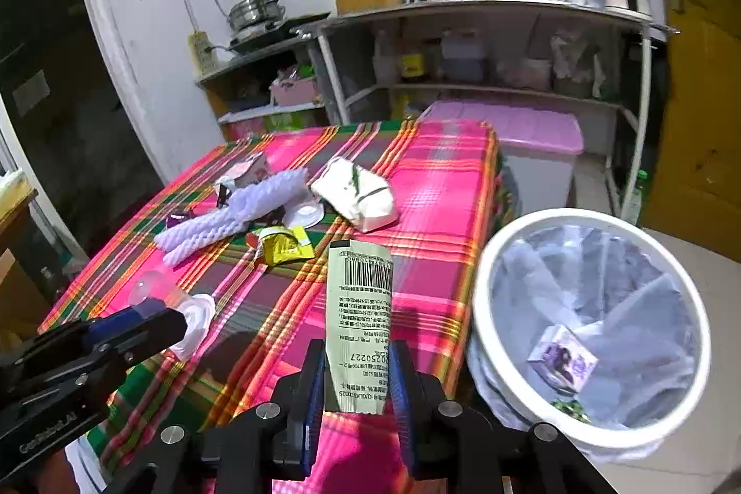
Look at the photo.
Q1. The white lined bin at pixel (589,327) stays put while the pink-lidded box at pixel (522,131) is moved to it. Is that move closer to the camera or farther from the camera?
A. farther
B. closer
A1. B.

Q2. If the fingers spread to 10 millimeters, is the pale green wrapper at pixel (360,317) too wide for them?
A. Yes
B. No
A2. A.

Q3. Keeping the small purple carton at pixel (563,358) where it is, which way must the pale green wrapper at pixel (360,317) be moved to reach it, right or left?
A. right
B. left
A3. A.

